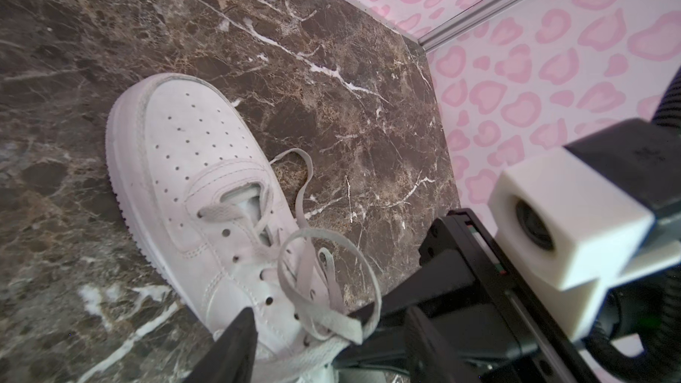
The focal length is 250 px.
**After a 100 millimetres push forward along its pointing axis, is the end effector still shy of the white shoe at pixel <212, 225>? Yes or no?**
No

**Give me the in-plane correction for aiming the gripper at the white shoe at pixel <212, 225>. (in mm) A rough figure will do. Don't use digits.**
Fifty-eight millimetres left, ten millimetres up

